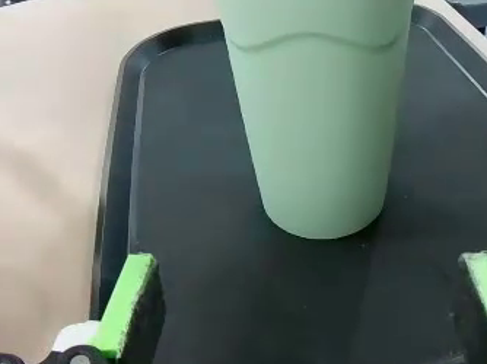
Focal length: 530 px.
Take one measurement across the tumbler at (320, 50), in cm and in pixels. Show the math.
Real size ≈ 7.3 cm
Endpoints: (231, 67), (409, 35)
Size in the image = √((409 - 231)² + (67 - 35)²) = 181 px
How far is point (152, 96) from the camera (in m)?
0.37
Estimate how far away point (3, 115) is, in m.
0.37
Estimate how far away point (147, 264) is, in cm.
12.1
